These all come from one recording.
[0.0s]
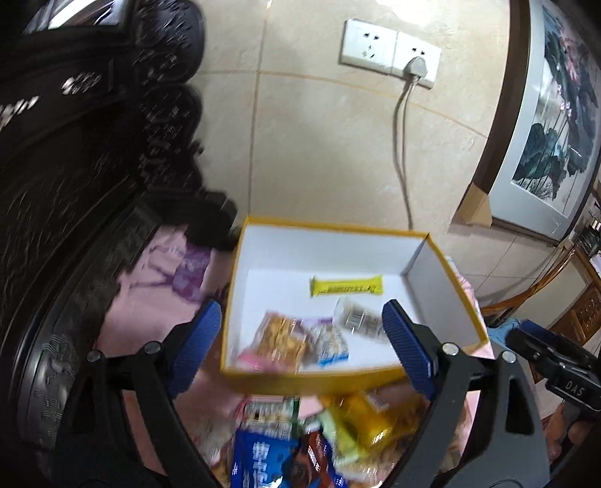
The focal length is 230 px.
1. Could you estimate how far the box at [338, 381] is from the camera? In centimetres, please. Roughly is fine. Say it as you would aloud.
nineteen centimetres
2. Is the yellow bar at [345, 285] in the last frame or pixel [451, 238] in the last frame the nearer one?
the yellow bar at [345, 285] in the last frame
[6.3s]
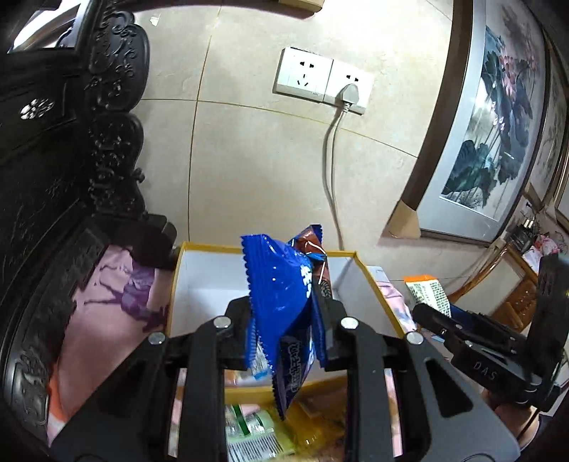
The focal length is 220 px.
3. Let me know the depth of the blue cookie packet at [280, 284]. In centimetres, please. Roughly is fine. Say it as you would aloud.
nine centimetres
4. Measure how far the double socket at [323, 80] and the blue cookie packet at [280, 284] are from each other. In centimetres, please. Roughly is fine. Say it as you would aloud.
thirty-six centimetres
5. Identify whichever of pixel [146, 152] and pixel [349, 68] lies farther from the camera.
pixel [146, 152]
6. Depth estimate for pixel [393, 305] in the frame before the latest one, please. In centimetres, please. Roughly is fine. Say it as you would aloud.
ten centimetres
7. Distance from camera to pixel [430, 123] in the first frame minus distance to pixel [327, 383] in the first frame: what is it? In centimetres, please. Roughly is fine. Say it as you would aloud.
fourteen centimetres
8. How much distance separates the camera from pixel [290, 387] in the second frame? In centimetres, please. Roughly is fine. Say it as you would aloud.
nine centimetres
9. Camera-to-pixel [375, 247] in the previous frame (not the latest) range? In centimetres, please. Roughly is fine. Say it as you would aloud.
thirty-nine centimetres
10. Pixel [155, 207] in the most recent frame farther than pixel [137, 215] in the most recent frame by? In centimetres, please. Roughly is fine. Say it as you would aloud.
eight centimetres
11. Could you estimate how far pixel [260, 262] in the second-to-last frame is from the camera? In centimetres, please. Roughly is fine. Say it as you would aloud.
forty centimetres
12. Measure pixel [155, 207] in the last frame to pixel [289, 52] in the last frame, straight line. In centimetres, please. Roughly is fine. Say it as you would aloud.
forty centimetres
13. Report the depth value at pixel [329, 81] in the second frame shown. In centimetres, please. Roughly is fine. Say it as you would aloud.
thirty-one centimetres
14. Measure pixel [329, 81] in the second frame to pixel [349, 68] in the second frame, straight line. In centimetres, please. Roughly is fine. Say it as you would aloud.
five centimetres
